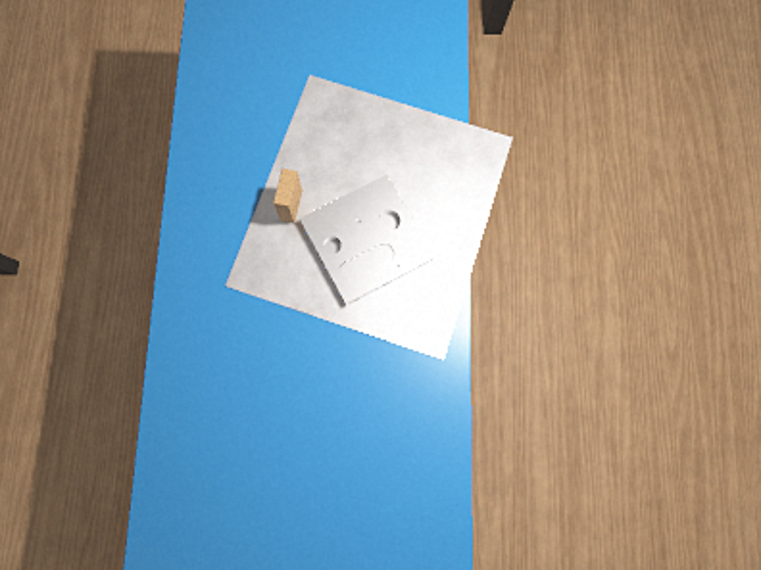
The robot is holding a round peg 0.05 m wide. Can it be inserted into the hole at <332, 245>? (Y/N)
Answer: N.
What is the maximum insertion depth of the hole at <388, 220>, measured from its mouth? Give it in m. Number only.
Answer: 0.02
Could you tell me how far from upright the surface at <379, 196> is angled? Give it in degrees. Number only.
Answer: 90
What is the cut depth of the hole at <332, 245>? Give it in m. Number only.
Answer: 0.02
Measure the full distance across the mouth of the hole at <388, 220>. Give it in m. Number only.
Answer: 0.04
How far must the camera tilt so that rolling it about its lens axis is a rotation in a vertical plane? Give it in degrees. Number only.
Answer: 77
